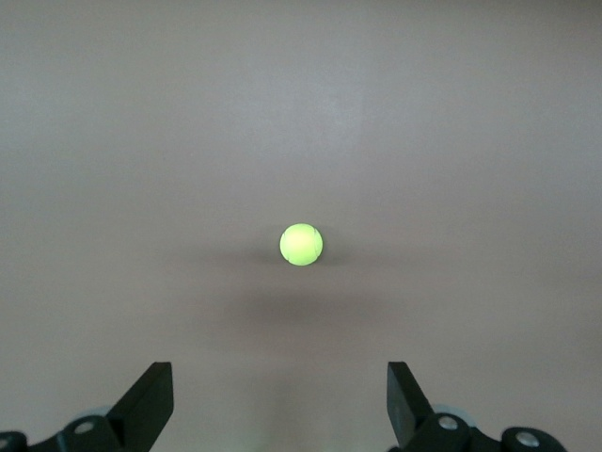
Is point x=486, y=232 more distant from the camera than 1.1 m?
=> No
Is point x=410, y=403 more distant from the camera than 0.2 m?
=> No
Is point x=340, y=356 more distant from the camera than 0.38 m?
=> Yes
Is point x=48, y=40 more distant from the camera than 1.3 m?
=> No
